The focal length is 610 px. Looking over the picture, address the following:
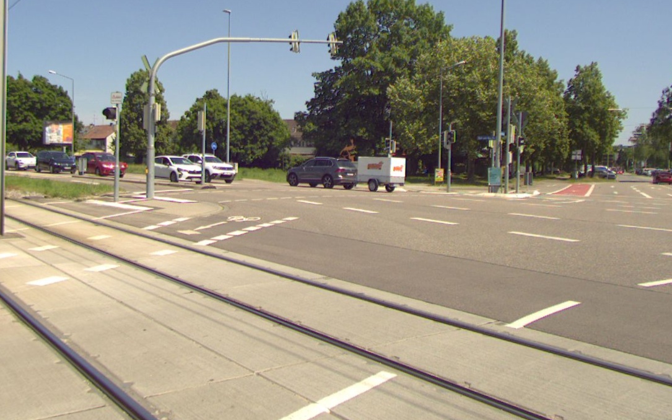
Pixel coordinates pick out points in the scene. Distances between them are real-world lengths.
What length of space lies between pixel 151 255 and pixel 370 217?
7093 mm

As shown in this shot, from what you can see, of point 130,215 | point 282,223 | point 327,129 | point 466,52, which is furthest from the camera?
point 327,129

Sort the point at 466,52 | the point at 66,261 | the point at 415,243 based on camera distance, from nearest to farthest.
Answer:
the point at 66,261 < the point at 415,243 < the point at 466,52

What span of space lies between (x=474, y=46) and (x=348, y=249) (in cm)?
4221

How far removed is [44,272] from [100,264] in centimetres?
82

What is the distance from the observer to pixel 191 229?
12.4 meters

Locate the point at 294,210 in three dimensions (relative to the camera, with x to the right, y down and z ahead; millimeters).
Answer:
(-1127, 20, 16432)

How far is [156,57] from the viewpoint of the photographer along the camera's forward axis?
20232mm

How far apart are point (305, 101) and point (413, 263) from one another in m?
68.0

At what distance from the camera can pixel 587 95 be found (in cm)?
8176

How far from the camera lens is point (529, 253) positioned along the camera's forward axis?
33.4ft

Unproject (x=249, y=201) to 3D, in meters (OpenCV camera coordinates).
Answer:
(-2.78, -0.27, 19.55)

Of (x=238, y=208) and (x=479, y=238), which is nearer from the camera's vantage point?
(x=479, y=238)

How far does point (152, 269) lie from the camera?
809 centimetres

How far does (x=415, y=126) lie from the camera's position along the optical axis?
49513 millimetres

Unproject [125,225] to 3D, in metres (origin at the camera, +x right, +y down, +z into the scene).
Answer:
(-4.57, 0.34, 12.91)

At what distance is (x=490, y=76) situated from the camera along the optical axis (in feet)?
165

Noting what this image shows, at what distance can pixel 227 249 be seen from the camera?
32.9 feet

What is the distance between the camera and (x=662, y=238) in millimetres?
12621

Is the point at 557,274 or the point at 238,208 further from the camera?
the point at 238,208

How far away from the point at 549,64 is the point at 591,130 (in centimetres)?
948

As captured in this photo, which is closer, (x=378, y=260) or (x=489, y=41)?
(x=378, y=260)

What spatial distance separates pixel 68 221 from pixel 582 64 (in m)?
80.9
